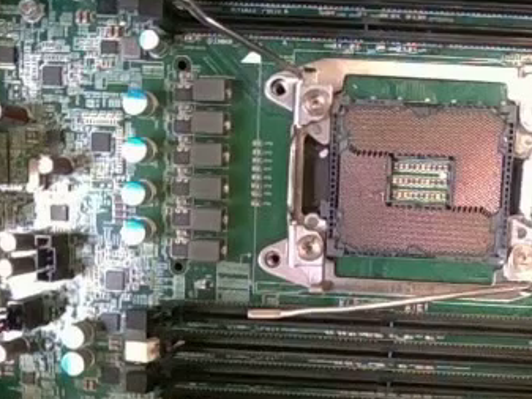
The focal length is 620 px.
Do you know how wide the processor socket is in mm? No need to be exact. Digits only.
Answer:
57
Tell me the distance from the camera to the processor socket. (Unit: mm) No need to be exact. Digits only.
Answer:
203
